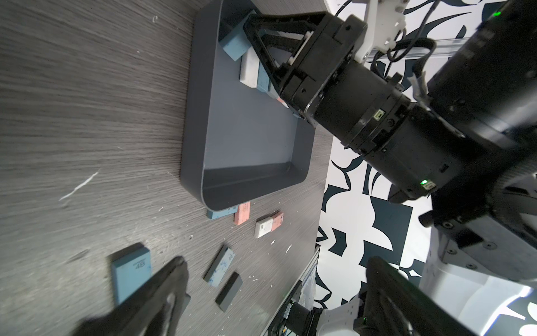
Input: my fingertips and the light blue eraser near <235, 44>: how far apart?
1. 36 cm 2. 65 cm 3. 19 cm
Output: 3
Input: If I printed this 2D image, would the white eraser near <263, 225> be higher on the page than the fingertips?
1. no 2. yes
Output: 2
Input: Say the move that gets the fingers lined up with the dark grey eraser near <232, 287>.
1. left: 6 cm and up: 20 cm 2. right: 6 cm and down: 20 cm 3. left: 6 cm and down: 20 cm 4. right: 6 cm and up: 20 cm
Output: 3
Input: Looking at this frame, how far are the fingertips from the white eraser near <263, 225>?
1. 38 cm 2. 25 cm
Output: 2
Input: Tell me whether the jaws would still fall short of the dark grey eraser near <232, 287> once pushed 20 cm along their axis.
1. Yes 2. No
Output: 2
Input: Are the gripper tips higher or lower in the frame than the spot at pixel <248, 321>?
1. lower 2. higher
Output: 2
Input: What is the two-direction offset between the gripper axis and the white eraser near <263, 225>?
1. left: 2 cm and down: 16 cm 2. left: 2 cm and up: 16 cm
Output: 1
